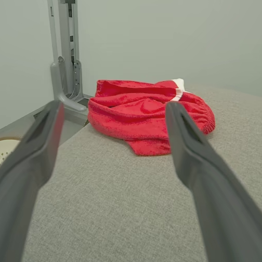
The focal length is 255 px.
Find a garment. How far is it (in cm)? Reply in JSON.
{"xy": [145, 114], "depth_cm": 37.3}
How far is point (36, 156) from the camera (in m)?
0.08
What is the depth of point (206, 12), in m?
0.78
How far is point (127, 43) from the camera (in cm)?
96.9
